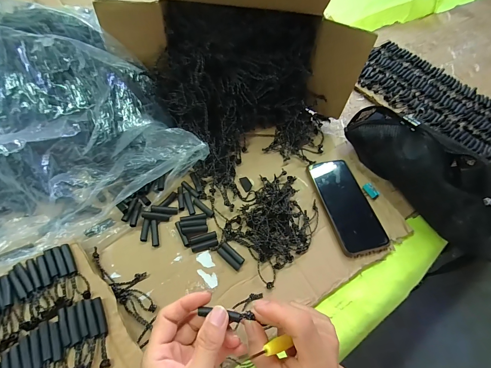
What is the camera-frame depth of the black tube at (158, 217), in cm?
36.5
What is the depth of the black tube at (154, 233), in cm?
35.6
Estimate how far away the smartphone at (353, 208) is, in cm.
41.6
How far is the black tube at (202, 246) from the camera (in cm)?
35.5
